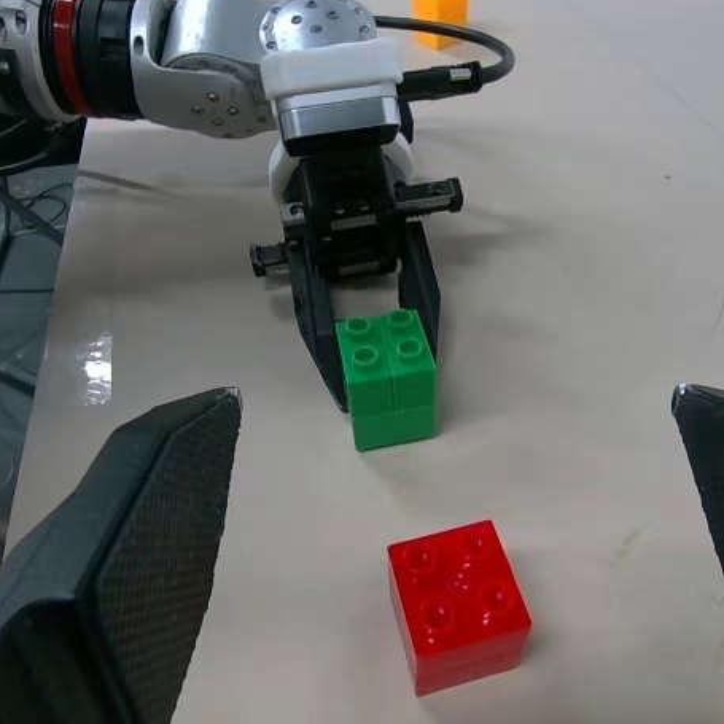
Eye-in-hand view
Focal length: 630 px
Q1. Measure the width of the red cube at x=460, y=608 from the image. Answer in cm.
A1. 3.2 centimeters

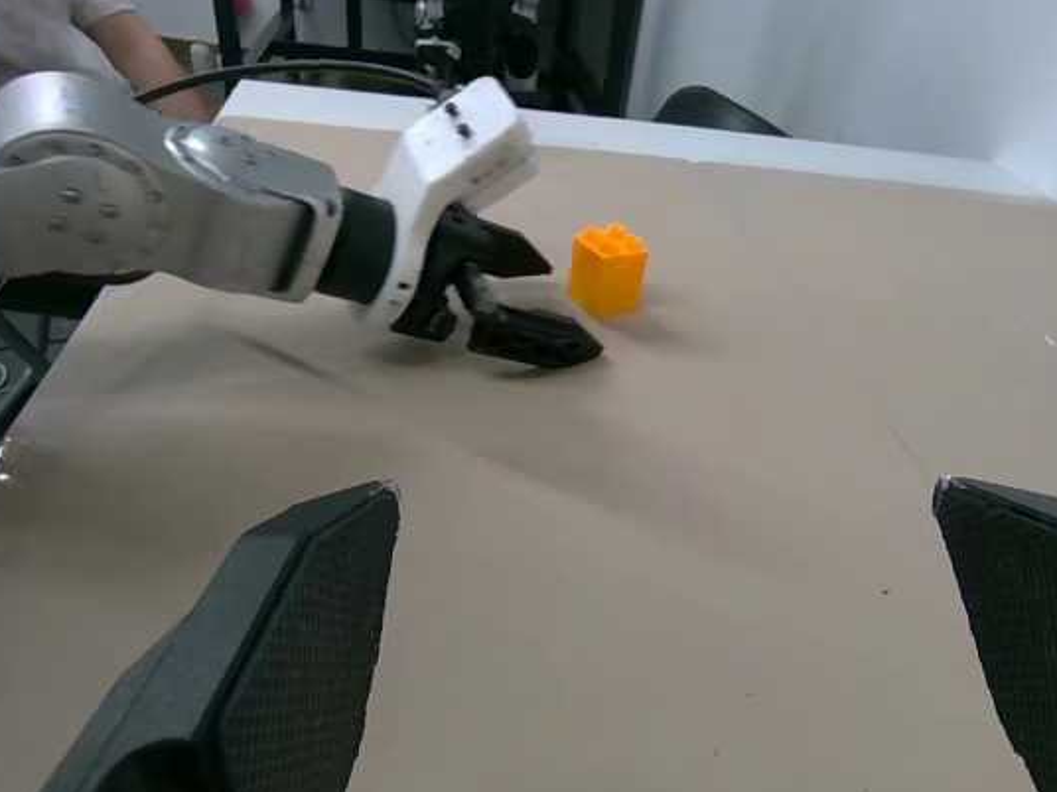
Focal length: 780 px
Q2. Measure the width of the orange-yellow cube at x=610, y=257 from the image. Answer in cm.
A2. 3.9 centimeters

